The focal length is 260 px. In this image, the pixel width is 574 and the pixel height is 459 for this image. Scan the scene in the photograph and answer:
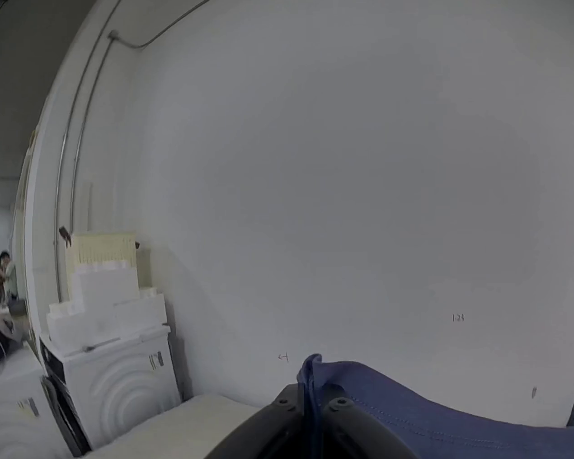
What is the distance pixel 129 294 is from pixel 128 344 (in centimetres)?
22.9

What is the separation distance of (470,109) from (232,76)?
107.8cm

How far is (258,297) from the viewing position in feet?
3.310

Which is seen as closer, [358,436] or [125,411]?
[358,436]

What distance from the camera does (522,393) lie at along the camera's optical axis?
0.482 meters

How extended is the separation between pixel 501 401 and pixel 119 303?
1.579m

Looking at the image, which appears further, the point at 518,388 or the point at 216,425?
the point at 216,425

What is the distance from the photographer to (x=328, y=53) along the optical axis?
932mm

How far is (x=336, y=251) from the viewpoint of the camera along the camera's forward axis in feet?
2.848

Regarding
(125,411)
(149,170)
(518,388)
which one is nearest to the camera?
(518,388)

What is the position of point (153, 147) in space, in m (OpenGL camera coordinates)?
(-0.844, 0.541, -1.462)

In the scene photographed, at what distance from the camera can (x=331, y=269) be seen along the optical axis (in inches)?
34.34

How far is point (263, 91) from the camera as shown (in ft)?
3.512

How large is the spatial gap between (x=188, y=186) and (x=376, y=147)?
2.983ft

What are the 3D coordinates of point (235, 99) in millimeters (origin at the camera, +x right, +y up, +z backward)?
(-255, 636, -1149)

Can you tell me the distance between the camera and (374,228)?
2.664 feet

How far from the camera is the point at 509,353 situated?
541 millimetres

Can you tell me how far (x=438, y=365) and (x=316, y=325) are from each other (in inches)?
18.18

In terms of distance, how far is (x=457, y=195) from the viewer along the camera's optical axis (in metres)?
0.688

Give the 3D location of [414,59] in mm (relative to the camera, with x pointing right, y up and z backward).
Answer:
(447, 669, -765)

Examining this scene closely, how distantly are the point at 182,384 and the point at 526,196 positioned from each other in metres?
1.843

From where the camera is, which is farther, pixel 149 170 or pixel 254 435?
pixel 149 170

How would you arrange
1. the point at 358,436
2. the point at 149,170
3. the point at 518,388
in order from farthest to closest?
1. the point at 149,170
2. the point at 518,388
3. the point at 358,436
